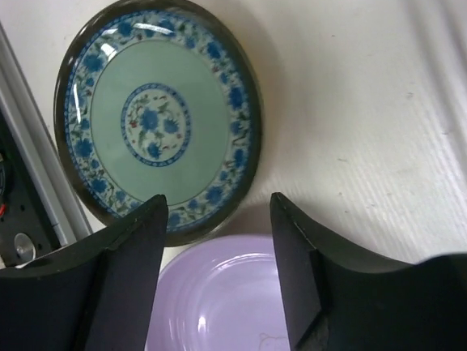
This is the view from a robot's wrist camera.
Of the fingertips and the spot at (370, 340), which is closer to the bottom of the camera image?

the spot at (370, 340)

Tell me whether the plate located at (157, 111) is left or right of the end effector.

left

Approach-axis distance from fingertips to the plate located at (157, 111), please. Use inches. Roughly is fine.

3 in

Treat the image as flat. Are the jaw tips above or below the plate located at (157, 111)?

below

